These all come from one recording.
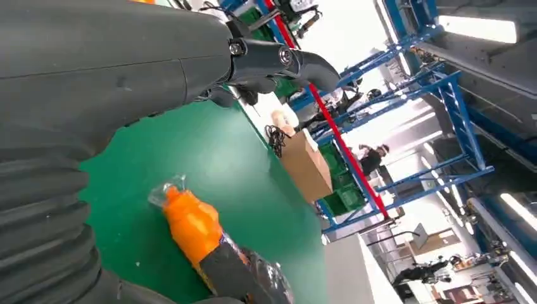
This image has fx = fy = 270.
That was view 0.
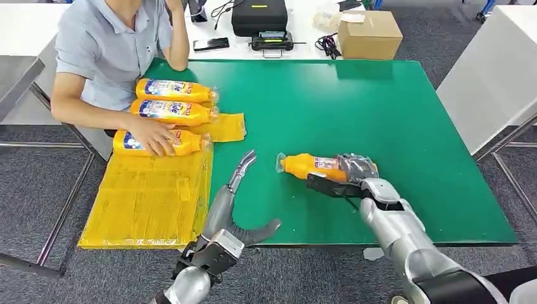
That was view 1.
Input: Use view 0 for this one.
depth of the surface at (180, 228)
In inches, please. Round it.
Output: 15 inches
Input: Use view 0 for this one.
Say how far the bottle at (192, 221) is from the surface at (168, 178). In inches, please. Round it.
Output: 5 inches
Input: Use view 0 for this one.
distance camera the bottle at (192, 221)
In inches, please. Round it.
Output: 15 inches
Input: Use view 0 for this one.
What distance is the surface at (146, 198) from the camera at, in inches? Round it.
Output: 16 inches
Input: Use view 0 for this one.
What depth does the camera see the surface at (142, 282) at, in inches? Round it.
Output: 13 inches
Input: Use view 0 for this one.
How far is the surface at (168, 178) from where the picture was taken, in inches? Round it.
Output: 18 inches
